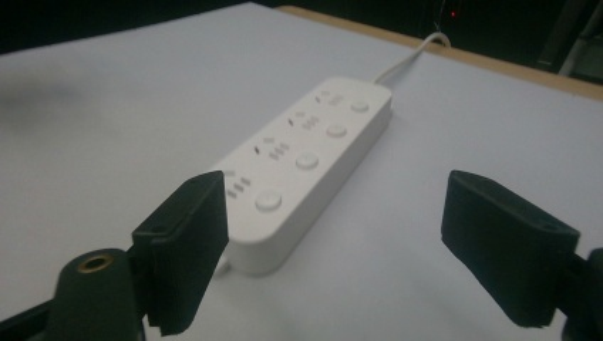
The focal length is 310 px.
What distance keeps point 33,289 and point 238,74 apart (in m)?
0.295

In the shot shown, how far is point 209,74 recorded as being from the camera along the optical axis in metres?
0.391

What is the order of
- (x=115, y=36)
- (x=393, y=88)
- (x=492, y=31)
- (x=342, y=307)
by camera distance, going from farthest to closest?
(x=492, y=31) → (x=115, y=36) → (x=393, y=88) → (x=342, y=307)

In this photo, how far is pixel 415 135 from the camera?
277 millimetres

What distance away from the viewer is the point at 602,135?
0.277 meters

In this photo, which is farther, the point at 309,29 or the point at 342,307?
the point at 309,29

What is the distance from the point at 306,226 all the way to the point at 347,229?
2.8 cm

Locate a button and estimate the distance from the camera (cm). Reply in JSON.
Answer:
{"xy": [307, 161], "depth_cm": 20.2}

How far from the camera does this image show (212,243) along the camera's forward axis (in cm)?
8.5

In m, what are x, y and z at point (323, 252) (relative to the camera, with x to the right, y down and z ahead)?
(0.014, 0.050, 0.187)

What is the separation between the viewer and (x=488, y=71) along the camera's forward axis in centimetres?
37.9

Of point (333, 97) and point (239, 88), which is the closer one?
point (333, 97)

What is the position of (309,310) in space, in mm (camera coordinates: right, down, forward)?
(4, 73, 159)

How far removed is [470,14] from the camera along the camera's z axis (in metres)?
1.762

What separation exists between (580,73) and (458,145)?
1.479 m

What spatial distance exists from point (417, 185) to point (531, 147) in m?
0.122

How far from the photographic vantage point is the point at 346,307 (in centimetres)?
16.0

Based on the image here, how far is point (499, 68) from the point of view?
39.4 cm
